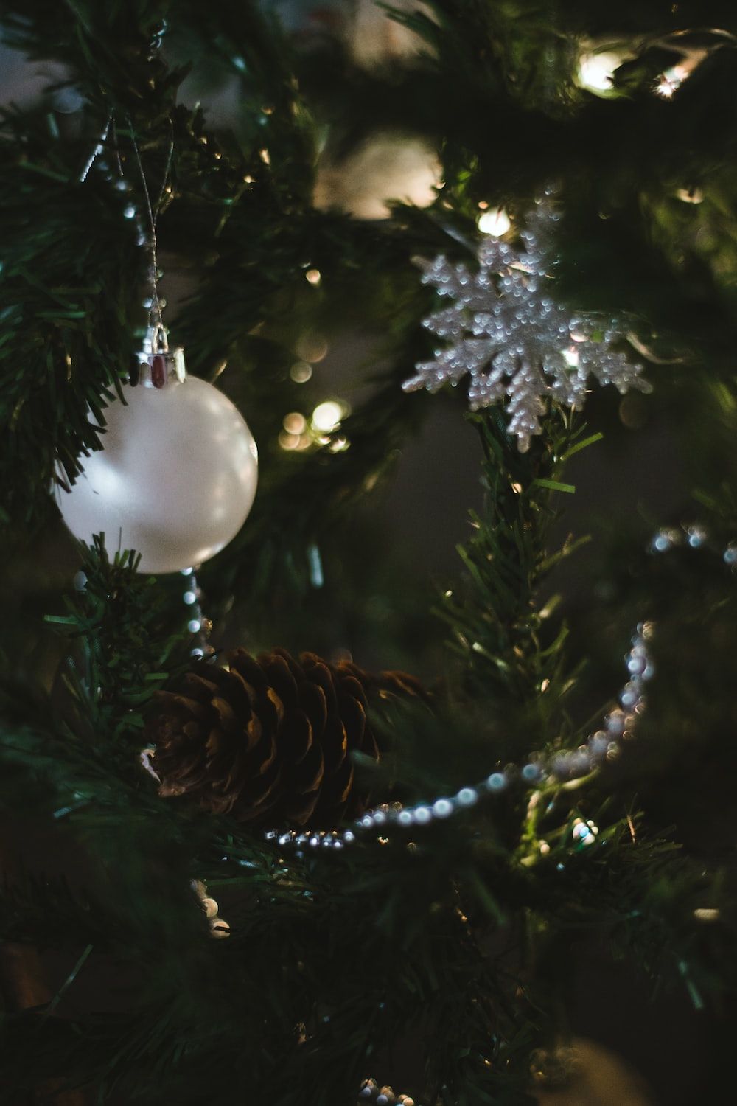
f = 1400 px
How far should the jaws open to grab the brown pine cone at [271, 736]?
5.2 centimetres or so.
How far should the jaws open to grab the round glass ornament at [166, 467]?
5.2 centimetres or so.
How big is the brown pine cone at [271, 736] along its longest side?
That's around 8.3 centimetres.
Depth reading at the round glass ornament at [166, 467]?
The camera is 43.6 centimetres from the round glass ornament at [166, 467].
